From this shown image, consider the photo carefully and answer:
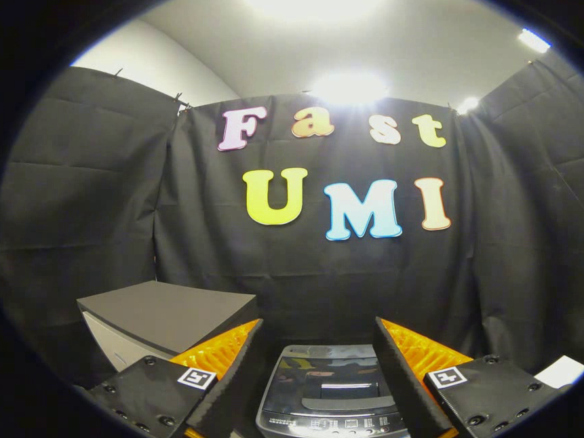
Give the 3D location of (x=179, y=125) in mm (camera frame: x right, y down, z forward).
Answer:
(-727, -681, 1150)

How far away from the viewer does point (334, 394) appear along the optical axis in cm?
33.7

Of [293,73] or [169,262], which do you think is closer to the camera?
[169,262]

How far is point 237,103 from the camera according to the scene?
1205 millimetres

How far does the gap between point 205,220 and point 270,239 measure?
0.356 m

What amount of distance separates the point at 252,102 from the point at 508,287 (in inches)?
69.30

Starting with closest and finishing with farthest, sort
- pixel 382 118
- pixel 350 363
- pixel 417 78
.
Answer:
pixel 350 363
pixel 382 118
pixel 417 78

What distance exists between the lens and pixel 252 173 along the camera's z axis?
112.0cm

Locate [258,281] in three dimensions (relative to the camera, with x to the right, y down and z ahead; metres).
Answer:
(-0.170, 0.341, 1.024)

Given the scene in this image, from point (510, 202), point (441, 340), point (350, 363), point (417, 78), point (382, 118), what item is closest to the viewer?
point (350, 363)

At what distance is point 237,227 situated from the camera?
1.067 metres

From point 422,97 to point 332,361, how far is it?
3161 mm

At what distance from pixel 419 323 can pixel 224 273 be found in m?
1.009

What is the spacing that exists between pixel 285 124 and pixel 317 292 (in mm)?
1033

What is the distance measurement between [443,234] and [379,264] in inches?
14.43

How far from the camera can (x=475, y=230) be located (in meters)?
0.807

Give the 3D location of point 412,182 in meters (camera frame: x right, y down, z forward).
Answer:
(0.576, -0.216, 0.960)

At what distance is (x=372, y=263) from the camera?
0.928 m

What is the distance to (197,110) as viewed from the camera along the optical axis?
3.850 ft

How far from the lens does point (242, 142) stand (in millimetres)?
1148

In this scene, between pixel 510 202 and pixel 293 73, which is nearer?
pixel 510 202

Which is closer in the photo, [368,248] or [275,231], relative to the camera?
[368,248]

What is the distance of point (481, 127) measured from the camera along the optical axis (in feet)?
2.560
